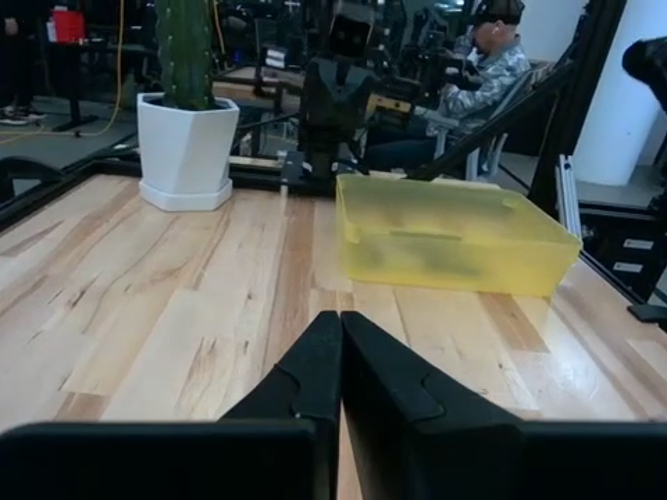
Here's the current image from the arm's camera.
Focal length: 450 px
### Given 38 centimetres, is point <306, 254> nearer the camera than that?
No

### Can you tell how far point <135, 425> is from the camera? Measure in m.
0.034 metres

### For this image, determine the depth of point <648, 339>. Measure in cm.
46.1 centimetres

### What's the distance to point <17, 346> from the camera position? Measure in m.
0.330 metres

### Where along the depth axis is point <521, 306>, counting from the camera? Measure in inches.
19.2 inches

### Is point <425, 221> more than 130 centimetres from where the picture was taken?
No

